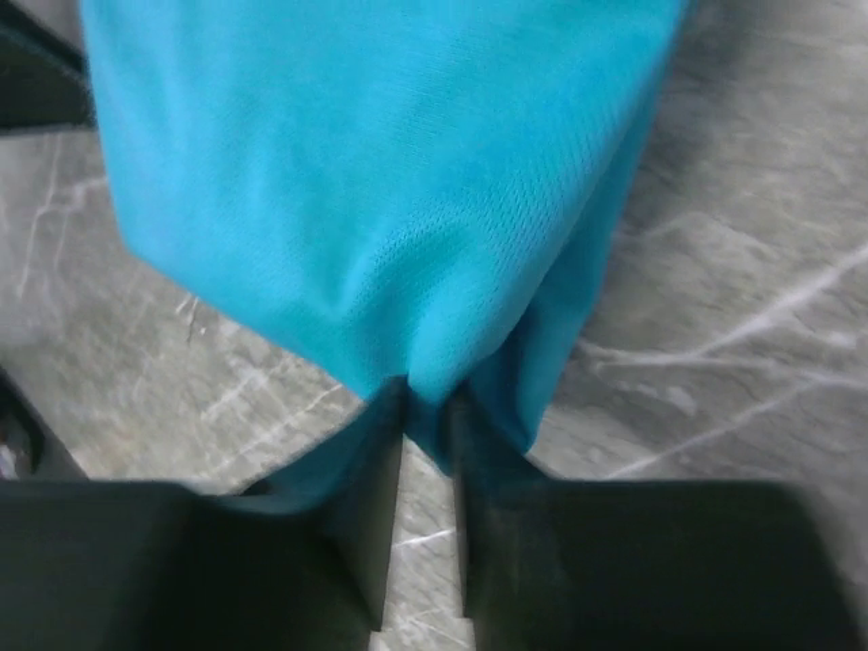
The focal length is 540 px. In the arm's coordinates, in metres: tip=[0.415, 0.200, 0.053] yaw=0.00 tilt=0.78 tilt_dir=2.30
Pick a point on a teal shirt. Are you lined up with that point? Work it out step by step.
Teal shirt: pixel (379, 176)
Spot straight below the gripper: (491, 348)
Error right in the picture: about -0.022 m
Error up in the picture: about 0.056 m
Picture right, in the arm's axes = (cos(yaw), sin(yaw)) = (cos(0.00), sin(0.00)) = (1.000, 0.000)
Picture up, in the arm's axes = (-sin(yaw), cos(yaw)) = (0.000, 1.000)
Move = error right * picture right + error up * picture up = -0.022 * (1.000, 0.000) + 0.056 * (0.000, 1.000) = (-0.022, 0.056) m
Goal = tip + move = (0.415, 0.200) + (-0.022, 0.056) = (0.393, 0.256) m
Distance to move = sqrt((-0.022)^2 + 0.056^2) = 0.060 m
Lined up (within 0.02 m)? 0.060 >= 0.02, so no
